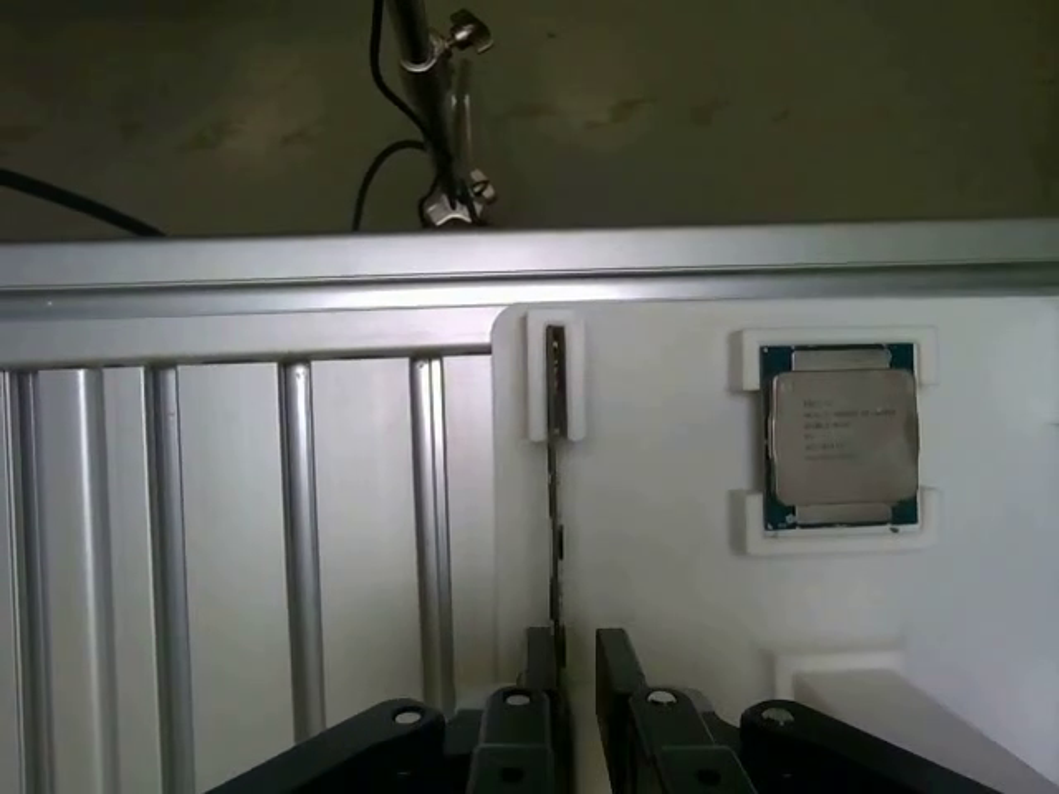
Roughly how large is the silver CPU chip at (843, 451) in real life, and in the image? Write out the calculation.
True span ≈ 4.2 cm
Edge pixels: (843, 369), (843, 518)
Span in pixels = 518 − 369 = 149 px
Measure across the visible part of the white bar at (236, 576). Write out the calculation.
True span ≈ 2.9 cm
Edge pixels: (188, 578), (286, 574)
Span in pixels = √((286 − 188)² + (578 − 574)²) = 98 px
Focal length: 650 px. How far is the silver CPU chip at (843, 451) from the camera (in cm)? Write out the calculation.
Distance from the camera = focal length × true span ÷ span in pixels = 650 × 4.2 ÷ 149 = 18.3 cm
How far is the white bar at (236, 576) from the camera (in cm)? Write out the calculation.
Distance from the camera = focal length × true span ÷ span in pixels = 650 × 2.9 ÷ 98 = 19.2 cm
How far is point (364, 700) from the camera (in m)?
0.197
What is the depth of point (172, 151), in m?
1.041
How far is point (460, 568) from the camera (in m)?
0.198
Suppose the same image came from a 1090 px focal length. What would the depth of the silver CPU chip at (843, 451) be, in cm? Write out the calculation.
Distance from the camera = focal length × true span ÷ span in pixels = 1090 × 4.2 ÷ 149 = 30.7 cm
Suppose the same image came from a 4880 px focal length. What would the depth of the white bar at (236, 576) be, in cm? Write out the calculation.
Distance from the camera = focal length × true span ÷ span in pixels = 4880 × 2.9 ÷ 98 = 144.4 cm
